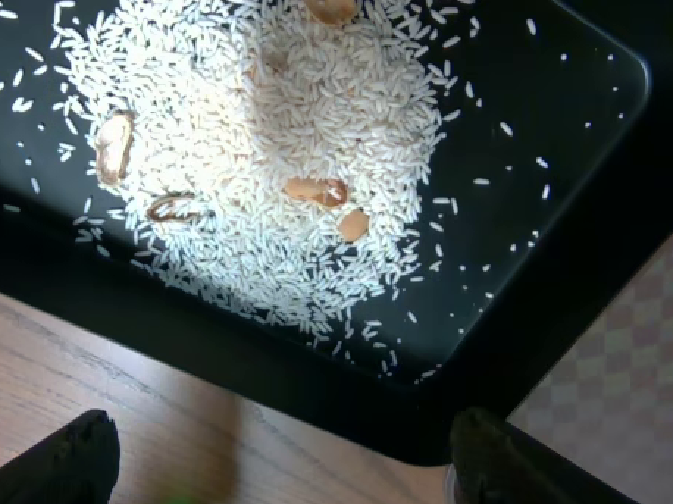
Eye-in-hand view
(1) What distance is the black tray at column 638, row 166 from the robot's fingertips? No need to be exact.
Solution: 7 inches
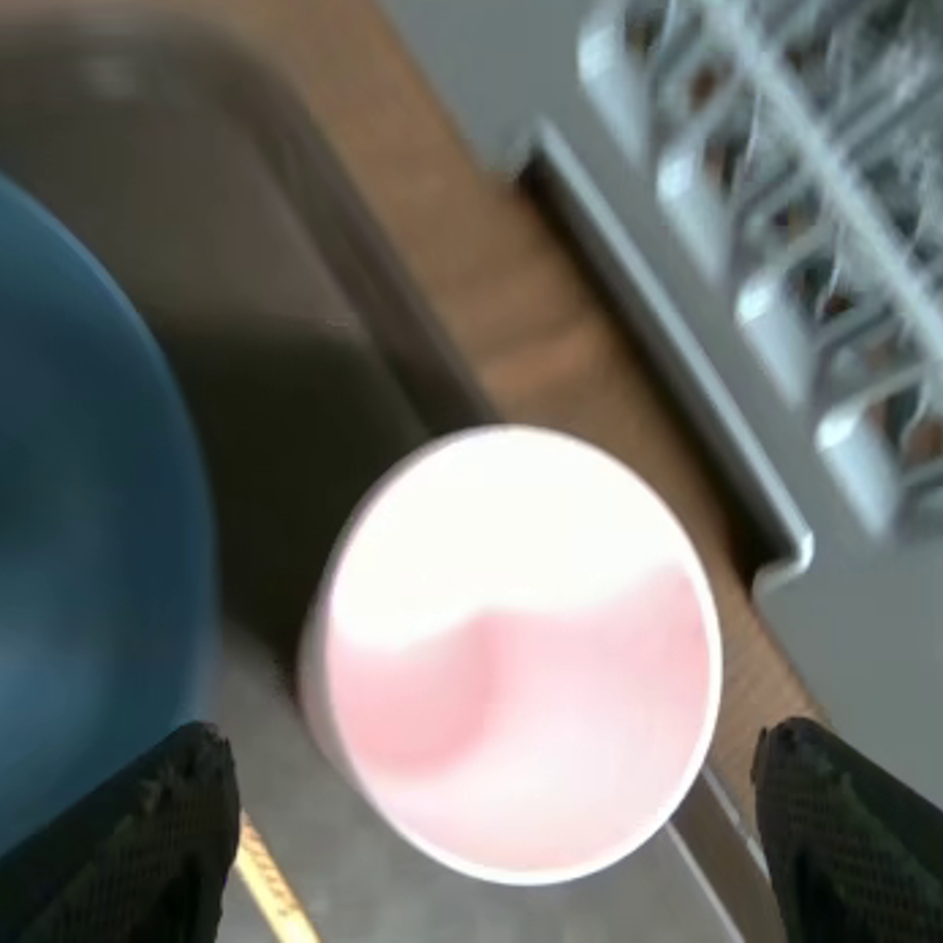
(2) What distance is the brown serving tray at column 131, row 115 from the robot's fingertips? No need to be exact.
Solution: 9 inches
